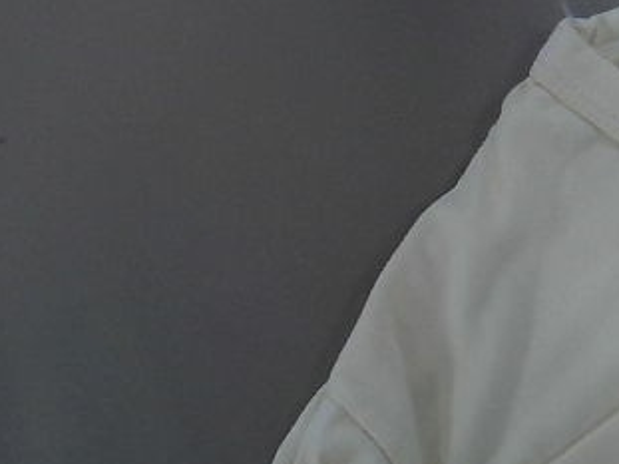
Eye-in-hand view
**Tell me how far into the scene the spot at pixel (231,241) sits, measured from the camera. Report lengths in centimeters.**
31.8 centimeters.

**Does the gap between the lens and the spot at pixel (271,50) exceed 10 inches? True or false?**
True.

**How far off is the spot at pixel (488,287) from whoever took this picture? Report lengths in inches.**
10.9 inches.

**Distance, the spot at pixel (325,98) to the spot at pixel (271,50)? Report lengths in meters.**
0.031 meters.

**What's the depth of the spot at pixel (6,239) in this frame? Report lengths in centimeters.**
35.5 centimeters.

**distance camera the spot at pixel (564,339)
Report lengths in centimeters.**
26.6 centimeters.

